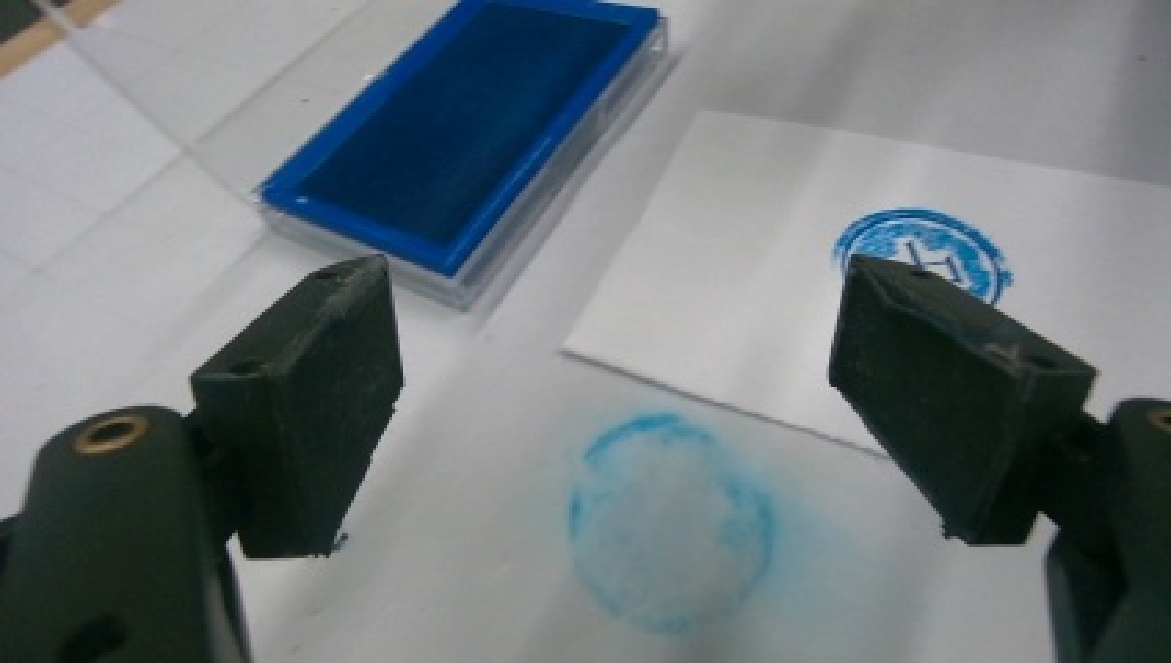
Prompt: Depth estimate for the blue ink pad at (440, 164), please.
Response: The blue ink pad at (440, 164) sits about 195mm away.

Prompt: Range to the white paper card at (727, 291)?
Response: Looks like 168mm.

